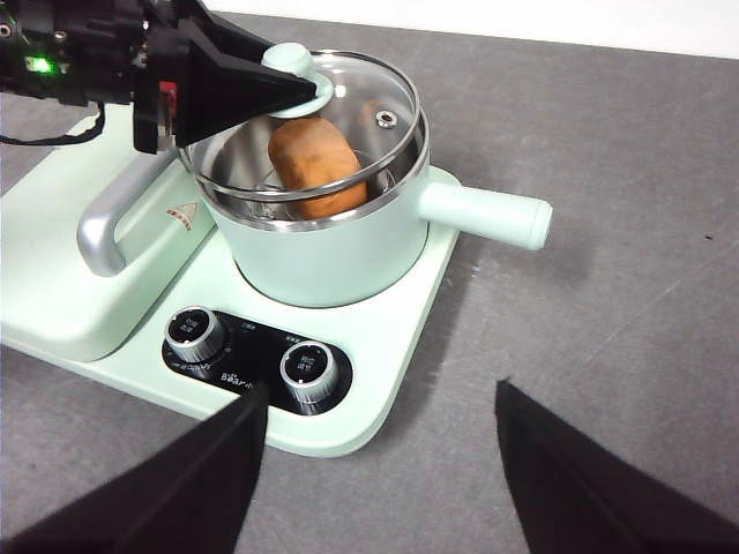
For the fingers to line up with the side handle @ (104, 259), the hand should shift 18.1 cm left.
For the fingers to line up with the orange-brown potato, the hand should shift 4.3 cm left.
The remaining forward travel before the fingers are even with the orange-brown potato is 23.9 cm.
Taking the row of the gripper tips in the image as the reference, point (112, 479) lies below it.
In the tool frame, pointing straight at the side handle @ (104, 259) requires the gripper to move down.
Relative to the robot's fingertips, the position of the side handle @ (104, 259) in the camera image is higher.
